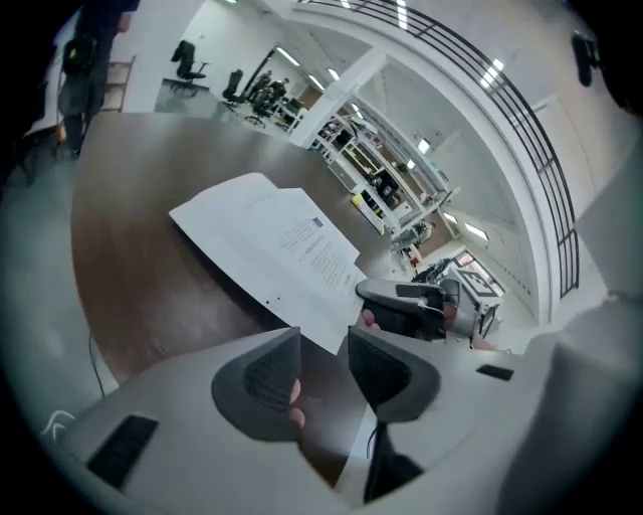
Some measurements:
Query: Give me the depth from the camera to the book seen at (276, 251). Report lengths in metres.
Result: Roughly 0.225 m.
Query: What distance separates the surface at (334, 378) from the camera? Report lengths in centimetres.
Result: Looks like 18.3 cm.
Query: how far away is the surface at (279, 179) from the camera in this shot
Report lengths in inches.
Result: About 15.1 in from the camera.
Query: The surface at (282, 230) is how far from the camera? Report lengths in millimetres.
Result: Close to 263 mm.
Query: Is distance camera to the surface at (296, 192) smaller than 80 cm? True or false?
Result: True
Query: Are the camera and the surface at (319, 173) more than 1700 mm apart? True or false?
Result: False
